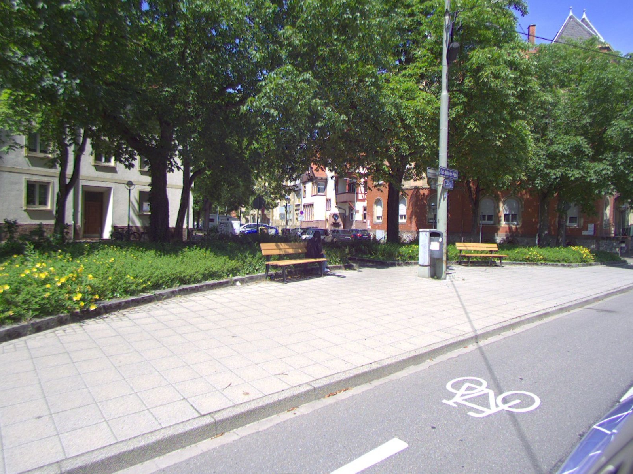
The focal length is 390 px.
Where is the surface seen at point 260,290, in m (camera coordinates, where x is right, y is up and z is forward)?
(-1.07, -0.99, 7.45)

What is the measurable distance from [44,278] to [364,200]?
52.3 metres

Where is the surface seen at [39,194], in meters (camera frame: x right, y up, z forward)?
(-16.74, 2.46, 22.64)

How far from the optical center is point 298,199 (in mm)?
70273

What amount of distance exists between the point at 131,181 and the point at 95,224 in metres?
3.58

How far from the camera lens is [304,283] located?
8596 mm

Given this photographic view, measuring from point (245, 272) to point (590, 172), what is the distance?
732 inches

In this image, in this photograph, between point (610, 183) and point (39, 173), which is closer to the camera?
point (610, 183)

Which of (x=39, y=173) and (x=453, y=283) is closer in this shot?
(x=453, y=283)

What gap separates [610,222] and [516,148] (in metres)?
27.0

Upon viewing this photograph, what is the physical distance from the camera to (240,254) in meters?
9.25

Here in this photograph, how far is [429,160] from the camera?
16260 mm

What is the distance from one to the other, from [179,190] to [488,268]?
73.0 feet

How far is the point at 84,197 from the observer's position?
24663mm

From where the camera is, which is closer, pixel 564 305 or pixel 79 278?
pixel 79 278

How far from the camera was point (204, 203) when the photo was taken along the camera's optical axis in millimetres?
51571

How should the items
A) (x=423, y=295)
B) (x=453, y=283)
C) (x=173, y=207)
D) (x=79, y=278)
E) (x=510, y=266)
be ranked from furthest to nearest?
(x=173, y=207) > (x=510, y=266) > (x=453, y=283) > (x=423, y=295) > (x=79, y=278)

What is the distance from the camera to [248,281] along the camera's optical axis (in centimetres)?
845

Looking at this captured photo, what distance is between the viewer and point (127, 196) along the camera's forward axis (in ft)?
85.6

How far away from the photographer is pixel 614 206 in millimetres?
37013

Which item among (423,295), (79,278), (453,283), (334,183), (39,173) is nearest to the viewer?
(79,278)

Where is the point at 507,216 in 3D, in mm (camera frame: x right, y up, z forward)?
(17244, 1772, 36859)

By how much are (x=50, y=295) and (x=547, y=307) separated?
27.0 ft
